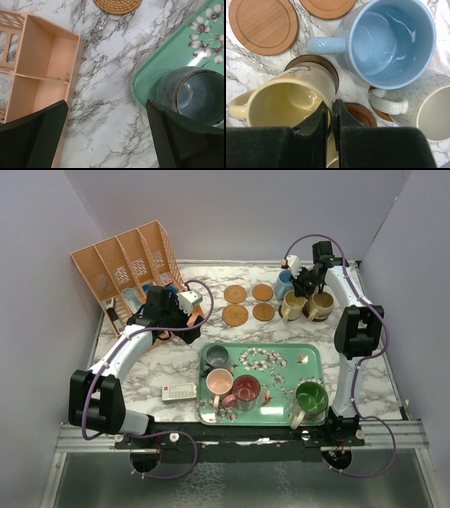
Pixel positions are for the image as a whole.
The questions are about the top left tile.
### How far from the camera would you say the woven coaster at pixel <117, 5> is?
Approximately 0.262 metres.

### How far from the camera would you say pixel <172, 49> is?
Approximately 0.267 metres.

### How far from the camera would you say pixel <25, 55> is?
Approximately 0.192 metres.

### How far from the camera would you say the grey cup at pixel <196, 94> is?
Approximately 0.253 metres.

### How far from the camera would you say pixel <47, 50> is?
Approximately 0.251 metres.

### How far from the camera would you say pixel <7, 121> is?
Approximately 0.186 metres.

